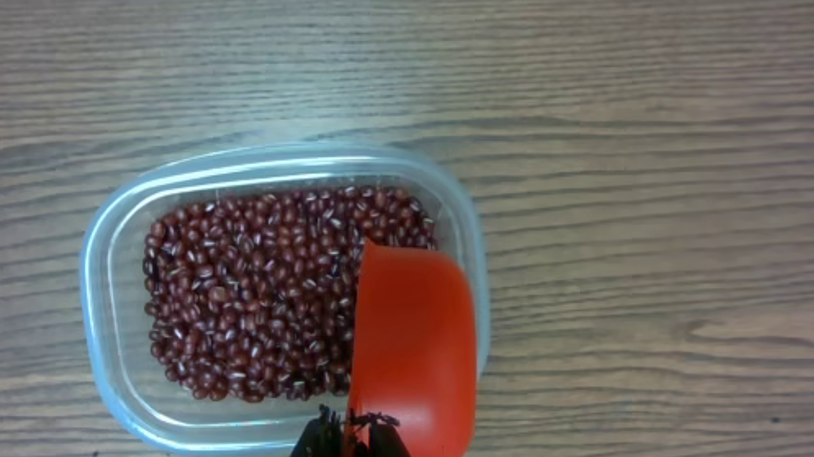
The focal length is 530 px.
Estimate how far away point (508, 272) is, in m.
0.29
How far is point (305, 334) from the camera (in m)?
0.23
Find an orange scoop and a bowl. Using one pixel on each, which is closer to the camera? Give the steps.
Orange scoop: at (415, 315), depth: about 12.8 cm
Bowl: at (182, 423), depth: about 21.4 cm
Compare the depths: 12.8 < 21.4
Answer: orange scoop
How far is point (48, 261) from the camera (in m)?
0.27
